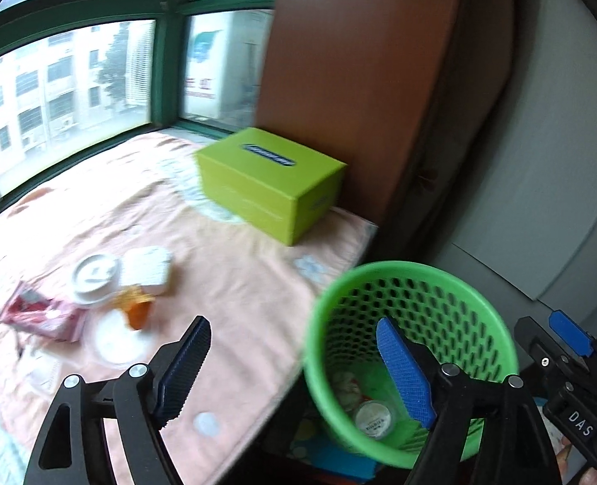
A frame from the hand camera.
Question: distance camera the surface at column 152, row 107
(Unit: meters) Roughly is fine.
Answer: 0.66 m

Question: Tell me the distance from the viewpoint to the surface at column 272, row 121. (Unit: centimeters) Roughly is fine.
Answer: 44 cm

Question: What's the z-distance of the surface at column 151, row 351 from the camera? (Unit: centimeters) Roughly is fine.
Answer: 22 cm

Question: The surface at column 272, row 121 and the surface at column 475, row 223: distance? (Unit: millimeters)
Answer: 544 mm

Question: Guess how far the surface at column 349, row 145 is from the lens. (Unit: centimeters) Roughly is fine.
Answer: 40 cm

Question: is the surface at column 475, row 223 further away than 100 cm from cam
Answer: no

